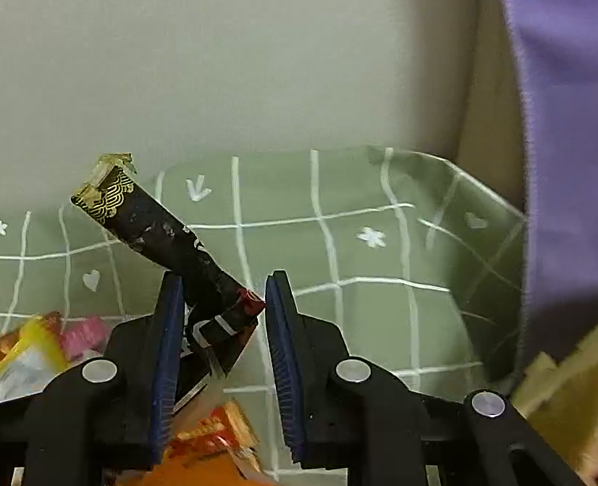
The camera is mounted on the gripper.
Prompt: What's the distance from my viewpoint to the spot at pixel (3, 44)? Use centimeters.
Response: approx. 20.8 centimeters

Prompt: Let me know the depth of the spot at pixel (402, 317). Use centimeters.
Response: approx. 23.2 centimeters

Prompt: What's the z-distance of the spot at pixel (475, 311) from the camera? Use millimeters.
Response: approx. 286 millimeters

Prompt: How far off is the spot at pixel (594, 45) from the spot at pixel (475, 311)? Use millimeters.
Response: approx. 181 millimeters

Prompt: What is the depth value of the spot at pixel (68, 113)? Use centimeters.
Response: approx. 25.3 centimeters

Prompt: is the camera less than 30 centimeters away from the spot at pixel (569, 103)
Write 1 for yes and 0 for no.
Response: 1

